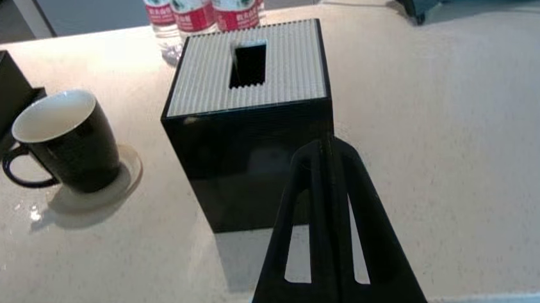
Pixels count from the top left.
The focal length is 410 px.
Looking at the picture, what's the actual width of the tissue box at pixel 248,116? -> 0.126 meters
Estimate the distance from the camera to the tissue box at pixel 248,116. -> 0.302 meters
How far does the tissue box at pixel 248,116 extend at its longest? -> 0.185 meters
